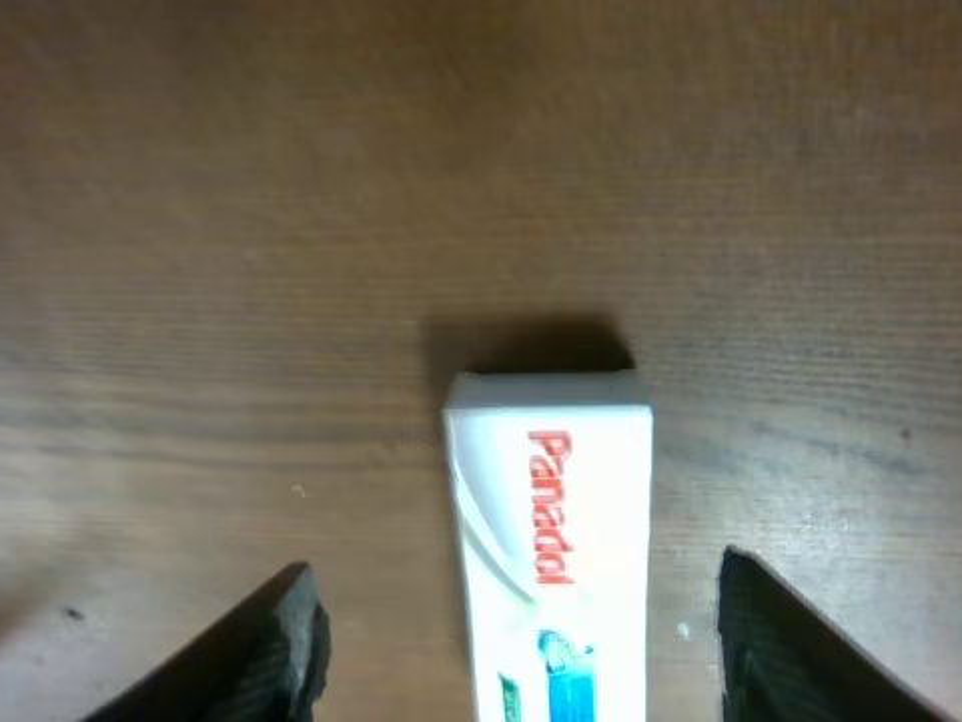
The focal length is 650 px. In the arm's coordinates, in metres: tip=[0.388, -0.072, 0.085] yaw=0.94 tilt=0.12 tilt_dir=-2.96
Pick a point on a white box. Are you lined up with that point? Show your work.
White box: pixel (548, 432)
Spot straight below the gripper: (517, 401)
Error right in the image ≈ 0.008 m
Error up in the image ≈ -0.007 m
Image right, in the arm's axes = (cos(yaw), sin(yaw)) = (cos(0.94), sin(0.94)) = (0.590, 0.808)
Image up, in the arm's axes = (-sin(yaw), cos(yaw)) = (-0.808, 0.590)
Move = error right × image right + error up × image up = 0.008 × (0.590, 0.808) + (-0.007) × (-0.808, 0.590) = (0.010, 0.002) m
New position = tip + move = (0.388, -0.072) + (0.010, 0.002) = (0.398, -0.070) m
Length of the move = √(0.010² + 0.002²) = 0.010 m
Lined up (within 0.02 m)? 0.010 < 0.02, so yes
